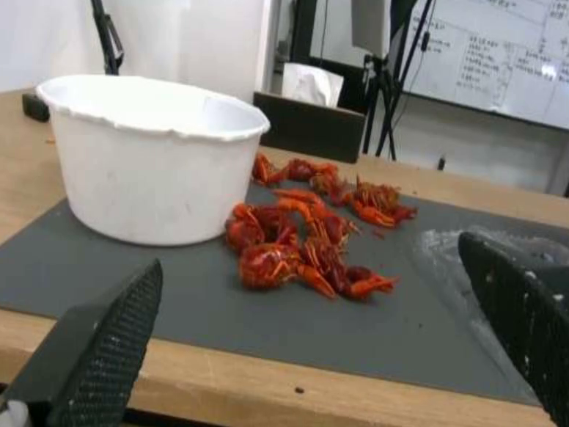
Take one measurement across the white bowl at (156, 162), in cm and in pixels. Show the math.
Real size ~ 17.5 cm
Opposite edges: (57, 146), (248, 178)
Size in pixels = sqrt((248 - 57)**2 + (178 - 146)**2) = 194 px
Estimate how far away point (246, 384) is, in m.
0.224
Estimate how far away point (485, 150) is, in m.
2.991
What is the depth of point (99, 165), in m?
0.301
